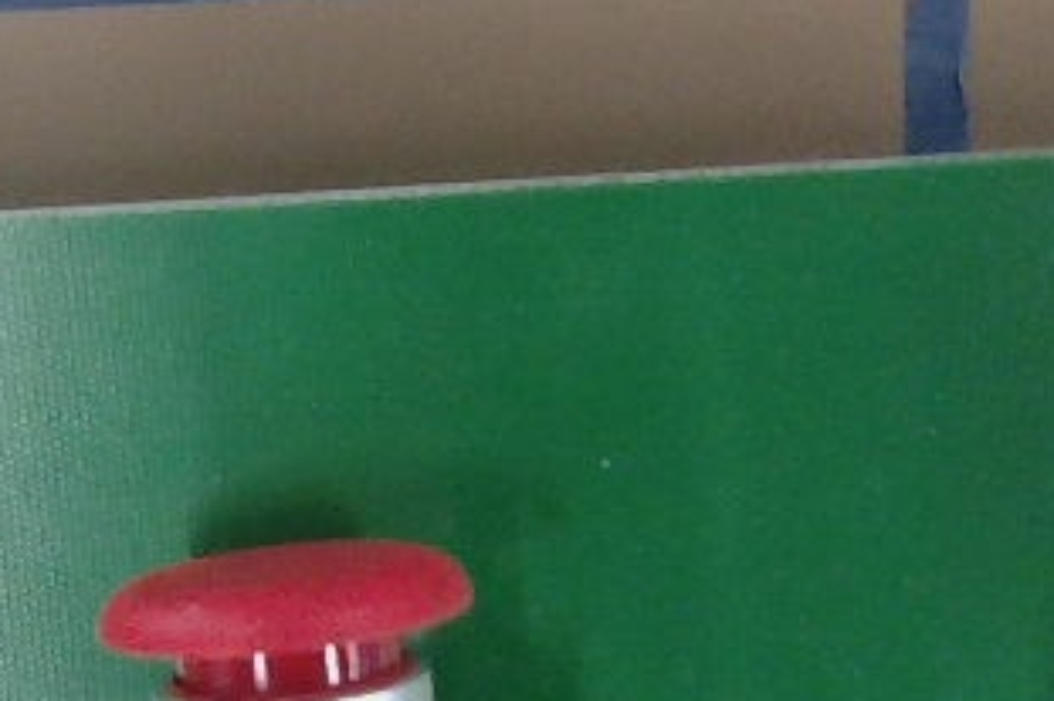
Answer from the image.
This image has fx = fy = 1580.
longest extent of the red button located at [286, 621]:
4 centimetres
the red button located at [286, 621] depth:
16 centimetres
